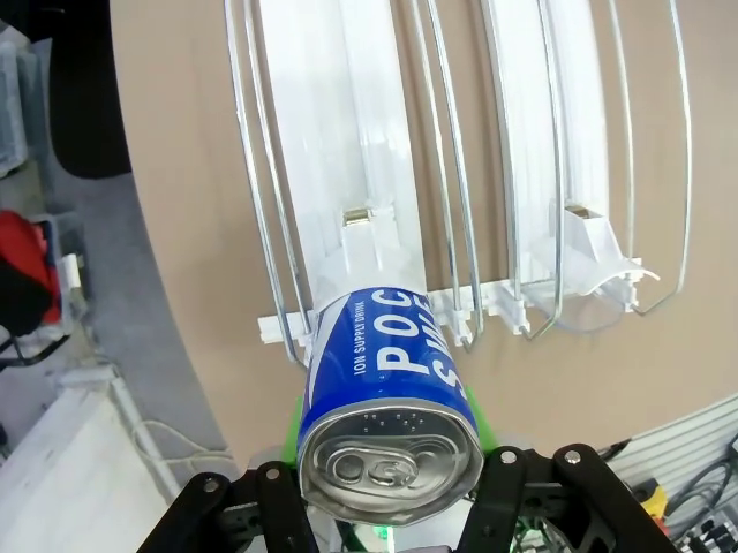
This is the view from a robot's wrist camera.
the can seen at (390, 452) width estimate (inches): 1.8
